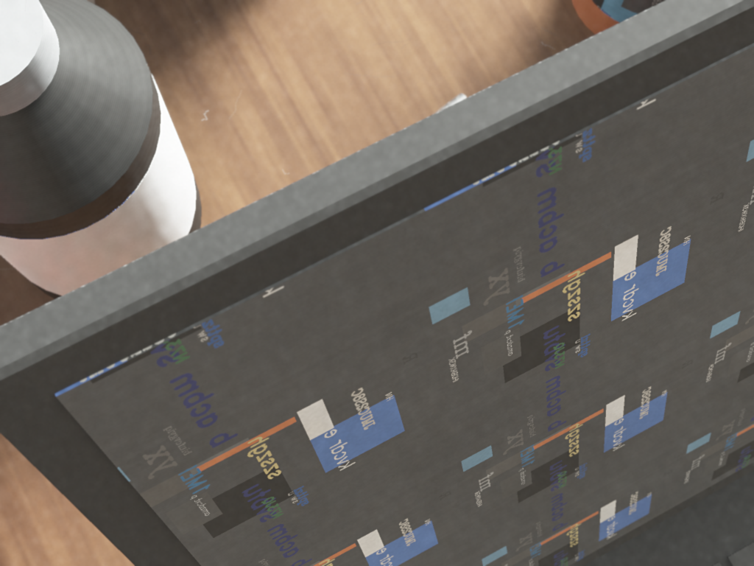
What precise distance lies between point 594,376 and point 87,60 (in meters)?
0.137

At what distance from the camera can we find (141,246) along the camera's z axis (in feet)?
1.029

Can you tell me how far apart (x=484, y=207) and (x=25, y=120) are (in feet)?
0.435

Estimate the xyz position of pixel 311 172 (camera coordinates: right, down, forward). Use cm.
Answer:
(-2.2, -3.6, 36.6)

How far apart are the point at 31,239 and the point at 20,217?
0.56 inches

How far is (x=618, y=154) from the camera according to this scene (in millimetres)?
168

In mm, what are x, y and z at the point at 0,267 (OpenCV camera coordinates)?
(-121, -5, 356)

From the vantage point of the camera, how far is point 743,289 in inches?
8.95

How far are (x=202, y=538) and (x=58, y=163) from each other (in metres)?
0.105

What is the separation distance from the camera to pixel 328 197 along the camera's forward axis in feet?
0.487

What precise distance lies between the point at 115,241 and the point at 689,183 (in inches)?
6.57

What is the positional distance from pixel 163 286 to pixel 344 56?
0.805ft

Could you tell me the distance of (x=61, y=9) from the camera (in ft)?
0.877

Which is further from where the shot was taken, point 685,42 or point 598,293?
point 598,293

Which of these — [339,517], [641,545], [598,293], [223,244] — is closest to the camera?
[223,244]

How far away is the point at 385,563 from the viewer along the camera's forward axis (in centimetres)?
24.9

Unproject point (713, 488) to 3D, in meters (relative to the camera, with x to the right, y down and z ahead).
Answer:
(0.099, 0.060, 0.327)

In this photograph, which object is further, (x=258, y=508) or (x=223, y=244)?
(x=258, y=508)

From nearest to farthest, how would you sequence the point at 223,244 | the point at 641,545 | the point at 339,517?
the point at 223,244, the point at 339,517, the point at 641,545

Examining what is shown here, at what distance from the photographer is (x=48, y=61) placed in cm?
24.4

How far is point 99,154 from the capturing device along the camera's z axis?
0.869 ft

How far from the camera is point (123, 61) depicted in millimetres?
271

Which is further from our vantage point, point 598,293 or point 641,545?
point 641,545
